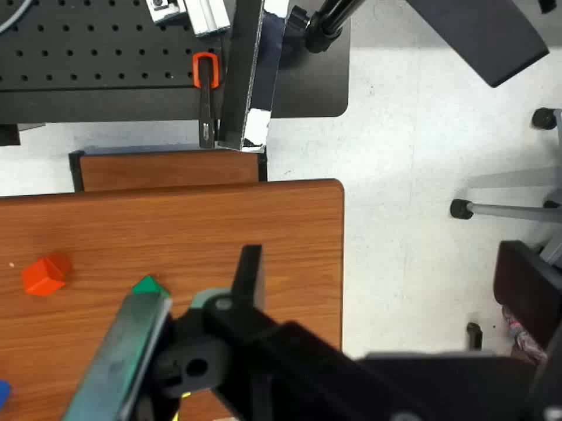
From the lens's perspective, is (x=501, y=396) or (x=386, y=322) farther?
(x=386, y=322)

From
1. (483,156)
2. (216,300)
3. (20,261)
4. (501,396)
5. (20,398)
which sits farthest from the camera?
(483,156)

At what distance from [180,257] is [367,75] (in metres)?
0.891

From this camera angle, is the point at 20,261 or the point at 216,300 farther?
the point at 20,261

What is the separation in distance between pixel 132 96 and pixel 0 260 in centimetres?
24.6

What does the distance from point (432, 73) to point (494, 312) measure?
875 millimetres

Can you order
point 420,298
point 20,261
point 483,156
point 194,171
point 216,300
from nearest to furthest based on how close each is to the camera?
1. point 216,300
2. point 20,261
3. point 194,171
4. point 483,156
5. point 420,298

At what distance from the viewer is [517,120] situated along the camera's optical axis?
4.264 feet

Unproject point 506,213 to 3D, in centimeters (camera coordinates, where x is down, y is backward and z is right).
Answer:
(0.8, -125.1, 67.8)

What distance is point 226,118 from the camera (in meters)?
0.517

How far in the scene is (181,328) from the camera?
0.117 metres

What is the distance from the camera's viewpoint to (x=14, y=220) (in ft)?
1.688

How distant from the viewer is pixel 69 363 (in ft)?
1.867

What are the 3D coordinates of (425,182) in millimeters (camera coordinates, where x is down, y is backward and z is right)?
(-88, -1332, 456)

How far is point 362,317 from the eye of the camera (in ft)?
4.770

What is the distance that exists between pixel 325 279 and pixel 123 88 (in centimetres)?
34.3

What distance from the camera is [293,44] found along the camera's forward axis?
51.1 centimetres

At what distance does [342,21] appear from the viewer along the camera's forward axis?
43.4cm

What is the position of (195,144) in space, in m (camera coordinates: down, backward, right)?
(-0.187, -1.229, -0.239)

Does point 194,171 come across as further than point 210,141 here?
Yes

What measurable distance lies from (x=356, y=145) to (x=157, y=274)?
2.839ft

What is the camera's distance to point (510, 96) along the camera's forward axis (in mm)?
1276

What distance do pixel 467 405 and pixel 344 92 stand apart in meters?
0.492
